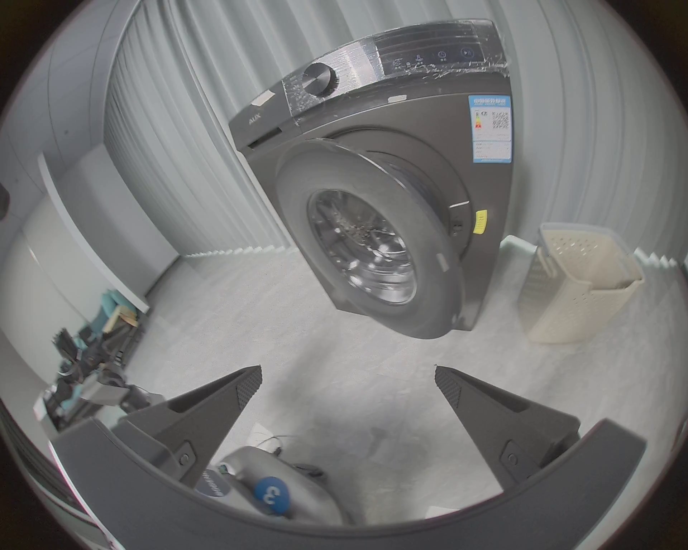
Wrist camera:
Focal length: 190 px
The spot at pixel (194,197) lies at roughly 57.2 inches from the camera.
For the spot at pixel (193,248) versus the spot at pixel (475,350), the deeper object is the spot at pixel (193,248).
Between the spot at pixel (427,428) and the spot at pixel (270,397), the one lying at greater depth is the spot at pixel (270,397).
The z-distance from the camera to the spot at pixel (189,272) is 87.0 inches.
